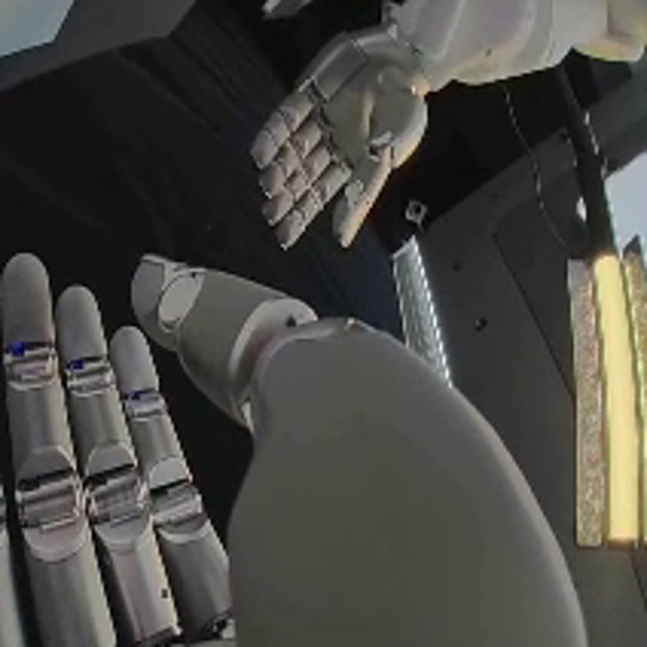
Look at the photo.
How far away does the surface at (614, 453) sit from the point where this was shot?

0.51 m, roughly.

How far off is the surface at (523, 248) from the surface at (514, 190)?

That's roughly 0.41 m.

If I drew a straight line from the surface at (614, 453) to the surface at (553, 325), how long would it be?

Around 1.37 m.

Between the surface at (422, 212) and the surface at (553, 325), which is further from where the shot was taken?

Looks like the surface at (422, 212).

depth from camera for the surface at (523, 248)

About 2.07 m.

Looking at this photo, what's the depth of the surface at (584, 163)?

About 0.64 m from the camera.

depth check: the surface at (596, 291) vs the surface at (514, 190), which is farther

I think the surface at (514, 190).

What's the straight distance from the surface at (422, 212) over to the surface at (584, 163)?

About 2.26 m, straight-line.

